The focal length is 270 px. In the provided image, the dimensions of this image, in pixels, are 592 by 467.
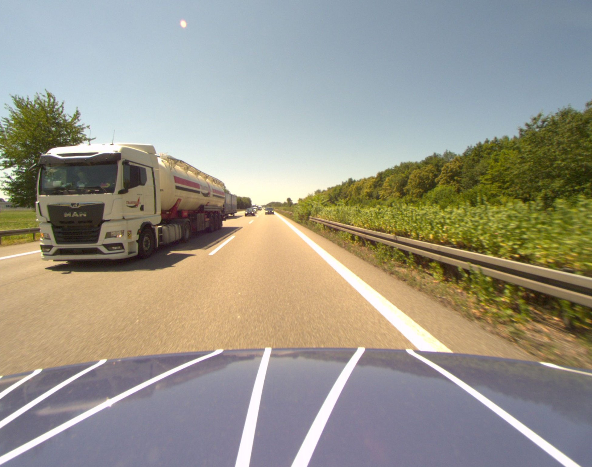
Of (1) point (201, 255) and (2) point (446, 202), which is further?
(2) point (446, 202)

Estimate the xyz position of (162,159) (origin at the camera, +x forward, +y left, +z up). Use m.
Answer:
(10.40, 5.48, 2.99)

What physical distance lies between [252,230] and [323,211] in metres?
5.09

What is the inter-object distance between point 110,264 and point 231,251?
4163 mm

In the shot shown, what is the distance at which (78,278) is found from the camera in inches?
256

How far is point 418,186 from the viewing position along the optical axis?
241 ft

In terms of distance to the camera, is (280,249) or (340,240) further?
(340,240)

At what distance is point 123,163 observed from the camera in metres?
7.11

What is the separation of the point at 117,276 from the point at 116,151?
348cm

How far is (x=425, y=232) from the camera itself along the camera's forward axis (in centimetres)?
618

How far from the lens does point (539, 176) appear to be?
36991 mm

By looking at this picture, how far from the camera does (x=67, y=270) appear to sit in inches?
292

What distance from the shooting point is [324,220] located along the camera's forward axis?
1624 centimetres

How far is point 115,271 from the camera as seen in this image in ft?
23.5

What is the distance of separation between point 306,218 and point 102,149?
15735 millimetres

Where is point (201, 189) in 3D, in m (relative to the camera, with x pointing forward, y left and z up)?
(14.50, 5.28, 2.46)

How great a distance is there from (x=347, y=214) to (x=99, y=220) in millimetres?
9000

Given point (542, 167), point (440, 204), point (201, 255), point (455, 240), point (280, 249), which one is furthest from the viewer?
point (440, 204)

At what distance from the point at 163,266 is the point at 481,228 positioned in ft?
25.8

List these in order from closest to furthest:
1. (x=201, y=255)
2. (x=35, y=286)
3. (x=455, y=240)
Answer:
(x=455, y=240)
(x=35, y=286)
(x=201, y=255)

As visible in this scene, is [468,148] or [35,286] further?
[468,148]

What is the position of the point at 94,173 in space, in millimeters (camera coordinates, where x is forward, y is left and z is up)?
(8493, 6852, 2014)

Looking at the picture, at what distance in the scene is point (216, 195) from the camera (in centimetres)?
1792
